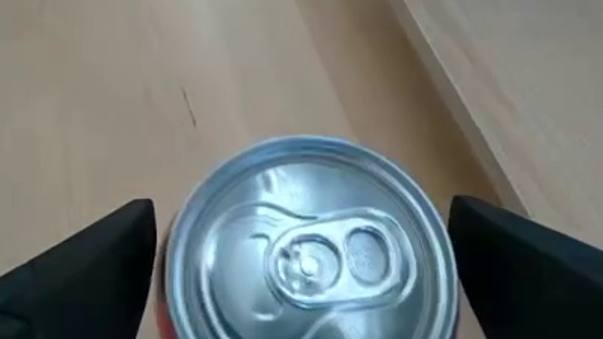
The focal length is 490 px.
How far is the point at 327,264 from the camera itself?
96 mm

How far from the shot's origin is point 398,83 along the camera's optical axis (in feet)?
0.856

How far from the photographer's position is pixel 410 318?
9.3 cm

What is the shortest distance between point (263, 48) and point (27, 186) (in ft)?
0.455

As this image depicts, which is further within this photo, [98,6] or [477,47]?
[98,6]

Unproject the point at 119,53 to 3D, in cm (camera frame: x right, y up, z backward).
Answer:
(-10.0, 6.4, -25.7)

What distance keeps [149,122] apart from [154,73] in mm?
31

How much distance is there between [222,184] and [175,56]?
0.587 ft

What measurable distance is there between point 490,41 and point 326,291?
16.9cm

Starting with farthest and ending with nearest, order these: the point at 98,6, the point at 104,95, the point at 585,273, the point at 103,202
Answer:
the point at 98,6, the point at 104,95, the point at 103,202, the point at 585,273

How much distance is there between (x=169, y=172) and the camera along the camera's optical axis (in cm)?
23.2

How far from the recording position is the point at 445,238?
3.88 inches

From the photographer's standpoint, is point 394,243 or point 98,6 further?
point 98,6

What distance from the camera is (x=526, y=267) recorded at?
3.34 inches

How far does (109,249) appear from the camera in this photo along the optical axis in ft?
0.251

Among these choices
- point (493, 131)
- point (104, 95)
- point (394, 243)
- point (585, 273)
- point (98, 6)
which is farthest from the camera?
point (98, 6)

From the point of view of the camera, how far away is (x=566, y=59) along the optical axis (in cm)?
22.0

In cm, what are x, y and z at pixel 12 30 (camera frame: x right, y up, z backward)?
(-16.4, 7.9, -25.9)

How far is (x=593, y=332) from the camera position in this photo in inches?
2.85

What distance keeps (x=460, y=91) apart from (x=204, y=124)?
120 millimetres

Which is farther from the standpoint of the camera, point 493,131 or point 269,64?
point 269,64

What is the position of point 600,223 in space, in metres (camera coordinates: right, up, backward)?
(0.108, -0.019, -0.190)

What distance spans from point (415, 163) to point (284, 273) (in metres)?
0.161
